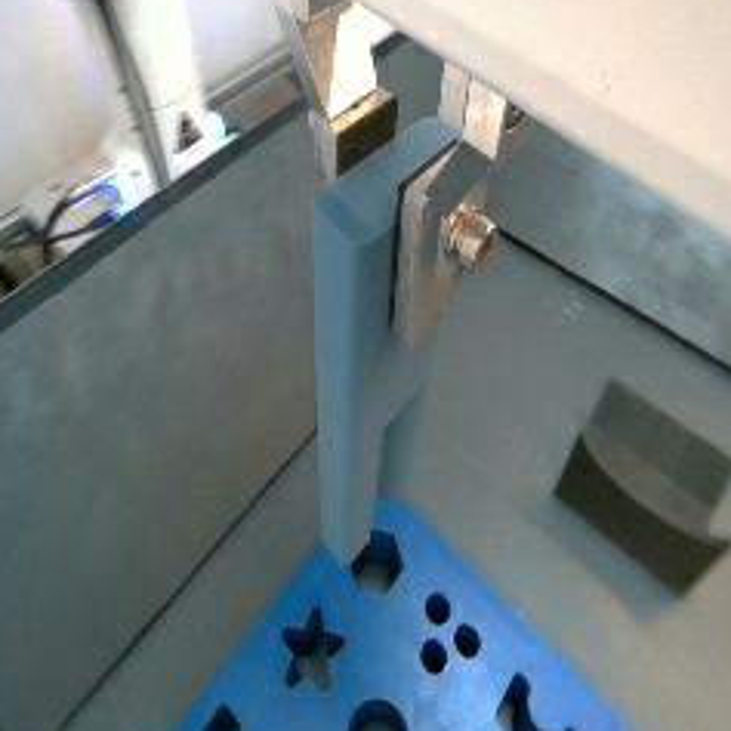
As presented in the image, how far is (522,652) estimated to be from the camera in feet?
1.119

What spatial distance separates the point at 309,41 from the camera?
4.59 inches

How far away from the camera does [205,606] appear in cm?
40.9

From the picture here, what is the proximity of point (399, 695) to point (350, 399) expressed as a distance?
0.238 meters

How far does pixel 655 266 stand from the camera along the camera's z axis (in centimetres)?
56.4

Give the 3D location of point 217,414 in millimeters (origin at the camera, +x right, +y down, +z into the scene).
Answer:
(-135, 34, 437)

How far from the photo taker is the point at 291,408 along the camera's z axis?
479mm

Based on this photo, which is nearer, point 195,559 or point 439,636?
point 439,636

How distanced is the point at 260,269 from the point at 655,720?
1.421ft

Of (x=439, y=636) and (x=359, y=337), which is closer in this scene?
(x=359, y=337)

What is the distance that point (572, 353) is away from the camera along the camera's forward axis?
55.1 cm

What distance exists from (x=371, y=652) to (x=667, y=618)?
0.255 metres

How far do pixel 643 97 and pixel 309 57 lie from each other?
0.260 feet

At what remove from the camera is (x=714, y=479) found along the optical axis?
1.450ft

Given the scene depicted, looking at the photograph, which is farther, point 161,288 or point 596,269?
point 596,269

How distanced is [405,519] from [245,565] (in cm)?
15.0

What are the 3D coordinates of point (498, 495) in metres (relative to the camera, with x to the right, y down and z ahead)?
(0.127, 0.093, 0.461)

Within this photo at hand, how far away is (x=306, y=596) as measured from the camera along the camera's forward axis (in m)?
0.362

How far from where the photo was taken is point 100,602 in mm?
377

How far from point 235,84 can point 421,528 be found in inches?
31.58

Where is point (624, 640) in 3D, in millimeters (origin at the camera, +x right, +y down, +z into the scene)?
(212, 169, 393)

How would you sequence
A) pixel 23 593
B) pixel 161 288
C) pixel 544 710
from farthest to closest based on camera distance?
pixel 161 288 → pixel 23 593 → pixel 544 710

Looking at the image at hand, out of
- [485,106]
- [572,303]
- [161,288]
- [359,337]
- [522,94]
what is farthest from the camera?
[572,303]
